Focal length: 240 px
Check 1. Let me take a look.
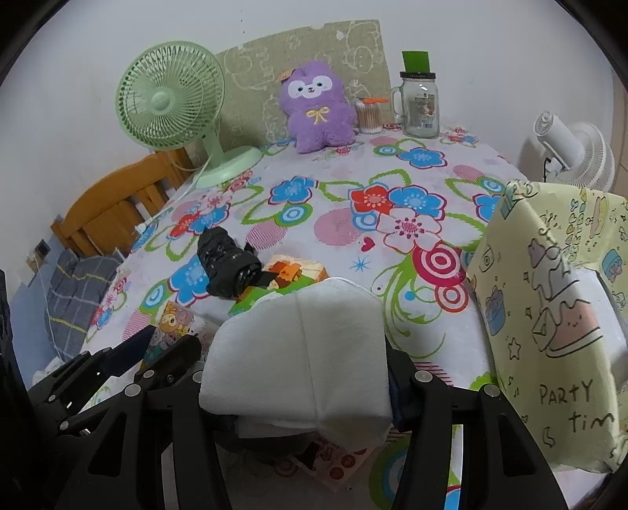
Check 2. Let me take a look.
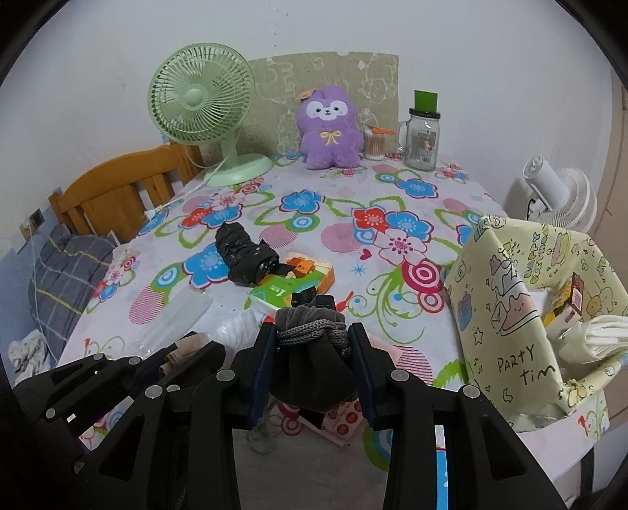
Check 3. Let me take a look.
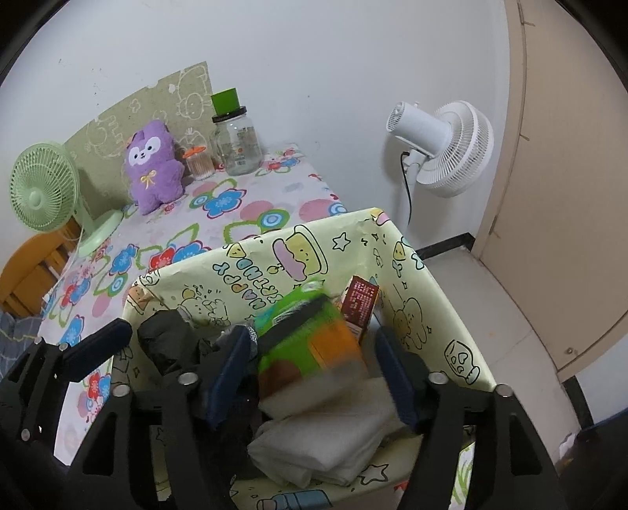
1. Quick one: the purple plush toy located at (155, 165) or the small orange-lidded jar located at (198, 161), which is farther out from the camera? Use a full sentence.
As for the small orange-lidded jar located at (198, 161) and the purple plush toy located at (155, 165), the farther away is the small orange-lidded jar.
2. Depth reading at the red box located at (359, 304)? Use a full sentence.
The camera is separated from the red box located at (359, 304) by 6.2 inches.
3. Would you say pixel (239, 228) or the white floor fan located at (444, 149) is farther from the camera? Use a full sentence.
Given pixel (239, 228) and the white floor fan located at (444, 149), the farther one from the lens is the white floor fan located at (444, 149).
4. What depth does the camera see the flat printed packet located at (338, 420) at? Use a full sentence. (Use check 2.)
The camera is separated from the flat printed packet located at (338, 420) by 5.8 inches.
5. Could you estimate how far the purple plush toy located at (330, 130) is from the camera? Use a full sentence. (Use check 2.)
Measured from the camera, the purple plush toy located at (330, 130) is 17.6 inches away.
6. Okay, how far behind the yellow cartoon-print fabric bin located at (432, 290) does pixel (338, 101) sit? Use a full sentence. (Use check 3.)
How much farther pixel (338, 101) is than the yellow cartoon-print fabric bin located at (432, 290) from the camera: 16.2 inches.
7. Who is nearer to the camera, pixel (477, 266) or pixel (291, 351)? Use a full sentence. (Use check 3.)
For pixel (477, 266) versus pixel (291, 351), closer to the camera is pixel (291, 351).
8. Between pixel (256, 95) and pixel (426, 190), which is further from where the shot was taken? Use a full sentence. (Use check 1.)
Of pixel (426, 190) and pixel (256, 95), the one sitting further away is pixel (256, 95).
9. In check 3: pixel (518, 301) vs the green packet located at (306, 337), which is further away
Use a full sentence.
Seen from the camera, of pixel (518, 301) and the green packet located at (306, 337) the further one is pixel (518, 301).
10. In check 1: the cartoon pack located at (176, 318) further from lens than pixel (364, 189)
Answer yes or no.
No.
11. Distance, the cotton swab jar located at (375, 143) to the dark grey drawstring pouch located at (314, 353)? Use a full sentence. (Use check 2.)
Going straight from the cotton swab jar located at (375, 143) to the dark grey drawstring pouch located at (314, 353) covers 21.1 inches.
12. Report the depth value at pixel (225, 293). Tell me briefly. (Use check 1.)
The camera depth at pixel (225, 293) is 8.2 inches.
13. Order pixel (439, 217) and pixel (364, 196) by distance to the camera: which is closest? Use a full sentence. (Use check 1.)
The nearer to the camera, of pixel (439, 217) and pixel (364, 196), is pixel (439, 217).
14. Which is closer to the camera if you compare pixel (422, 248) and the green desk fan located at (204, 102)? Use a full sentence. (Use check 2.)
In the comparison between pixel (422, 248) and the green desk fan located at (204, 102), the closer to the camera is pixel (422, 248).
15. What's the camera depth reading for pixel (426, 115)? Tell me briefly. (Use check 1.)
Along the camera's viewing axis, pixel (426, 115) is 14.0 inches out.
